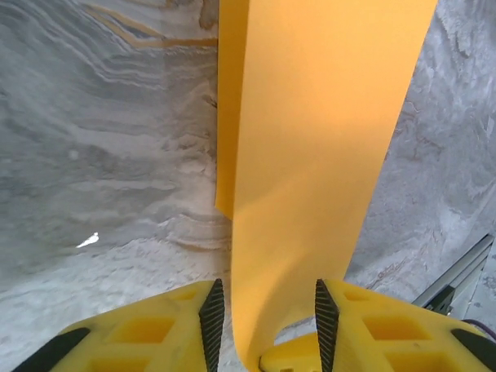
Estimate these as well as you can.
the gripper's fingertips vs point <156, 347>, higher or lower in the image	higher
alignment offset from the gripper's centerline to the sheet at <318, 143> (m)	0.020 right and 0.028 up
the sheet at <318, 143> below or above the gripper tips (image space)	above
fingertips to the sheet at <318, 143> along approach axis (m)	0.055
